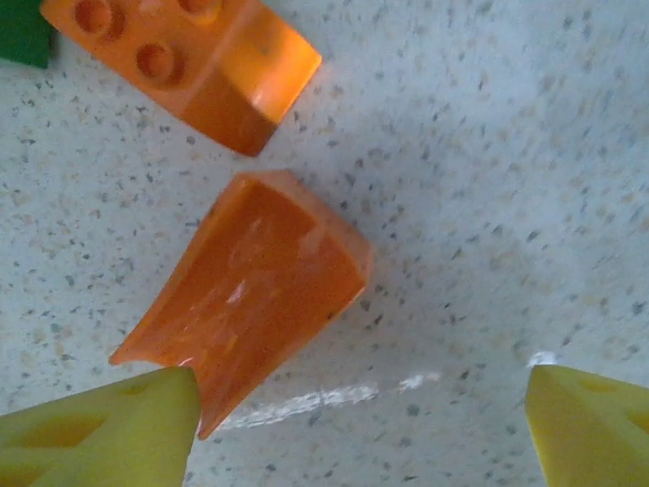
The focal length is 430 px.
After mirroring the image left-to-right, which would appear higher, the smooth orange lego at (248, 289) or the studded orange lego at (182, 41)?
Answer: the studded orange lego
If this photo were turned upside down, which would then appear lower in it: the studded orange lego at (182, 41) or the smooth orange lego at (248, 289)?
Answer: the studded orange lego
